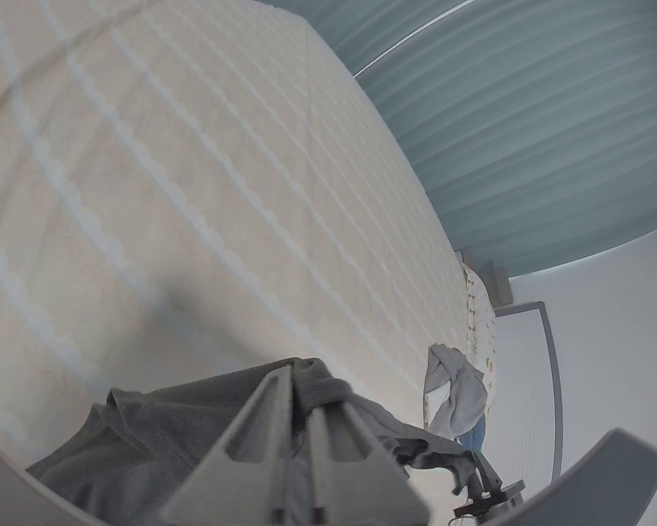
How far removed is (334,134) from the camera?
459 millimetres

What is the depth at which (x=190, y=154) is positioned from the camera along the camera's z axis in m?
0.197

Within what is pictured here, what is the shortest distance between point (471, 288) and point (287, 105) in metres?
1.261

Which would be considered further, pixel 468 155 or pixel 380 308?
pixel 468 155

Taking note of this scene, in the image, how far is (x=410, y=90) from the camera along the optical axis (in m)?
0.988

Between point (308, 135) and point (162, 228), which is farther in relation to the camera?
point (308, 135)

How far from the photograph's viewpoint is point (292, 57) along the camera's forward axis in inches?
17.44

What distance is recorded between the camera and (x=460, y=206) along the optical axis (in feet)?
4.363

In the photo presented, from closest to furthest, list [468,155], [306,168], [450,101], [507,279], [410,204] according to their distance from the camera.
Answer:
[306,168]
[410,204]
[450,101]
[468,155]
[507,279]

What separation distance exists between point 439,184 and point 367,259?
3.769 feet

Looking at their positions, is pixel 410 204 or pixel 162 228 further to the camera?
pixel 410 204

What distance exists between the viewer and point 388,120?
1.132m

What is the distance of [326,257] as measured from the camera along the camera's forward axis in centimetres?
32.4

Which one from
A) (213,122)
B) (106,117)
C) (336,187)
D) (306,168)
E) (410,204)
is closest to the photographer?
(106,117)

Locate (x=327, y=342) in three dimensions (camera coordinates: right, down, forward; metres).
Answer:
(0.000, 0.100, 0.285)

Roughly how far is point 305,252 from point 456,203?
1368 millimetres

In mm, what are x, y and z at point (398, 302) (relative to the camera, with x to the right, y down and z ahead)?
(146, 82, 472)

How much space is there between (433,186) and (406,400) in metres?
1.244

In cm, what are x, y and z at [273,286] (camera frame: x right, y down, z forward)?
(-5.9, 2.6, 24.2)

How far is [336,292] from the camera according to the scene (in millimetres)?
323

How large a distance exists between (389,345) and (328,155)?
370 mm

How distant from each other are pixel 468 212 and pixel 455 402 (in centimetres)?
122.5

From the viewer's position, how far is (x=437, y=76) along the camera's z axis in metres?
0.897
